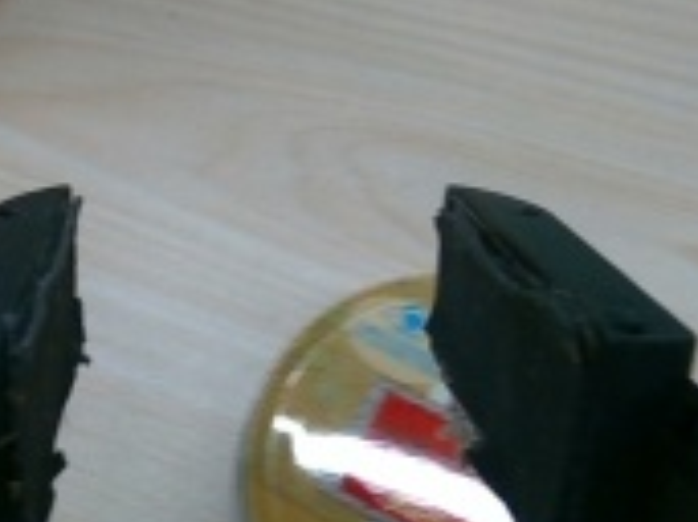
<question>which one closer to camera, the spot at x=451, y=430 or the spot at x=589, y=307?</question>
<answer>The spot at x=589, y=307 is the nearer one.</answer>
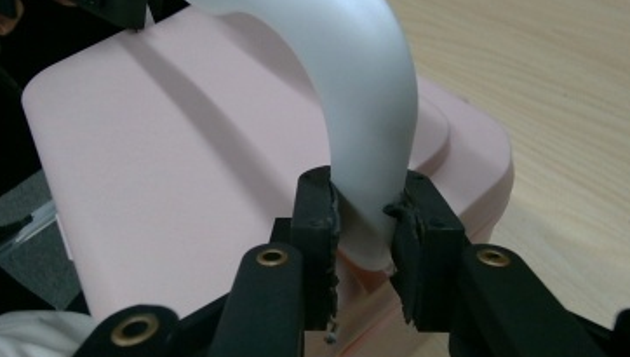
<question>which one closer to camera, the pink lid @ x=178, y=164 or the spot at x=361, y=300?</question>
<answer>The spot at x=361, y=300 is the nearer one.</answer>
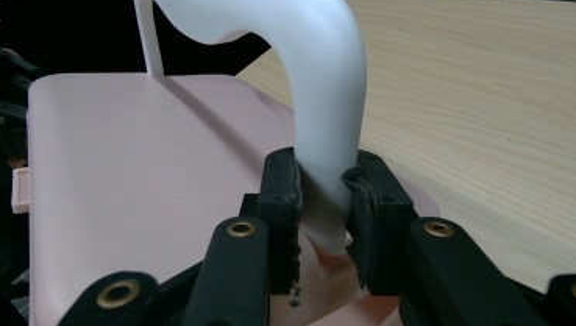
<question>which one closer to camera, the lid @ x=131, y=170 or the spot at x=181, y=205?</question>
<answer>The spot at x=181, y=205 is the nearer one.</answer>
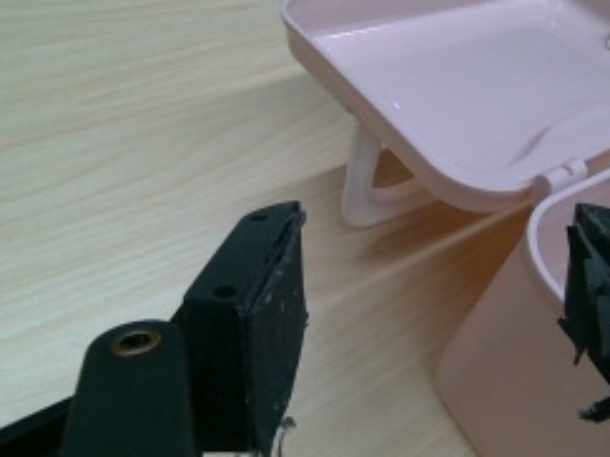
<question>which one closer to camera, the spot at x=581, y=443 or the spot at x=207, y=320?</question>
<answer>The spot at x=207, y=320 is the nearer one.</answer>
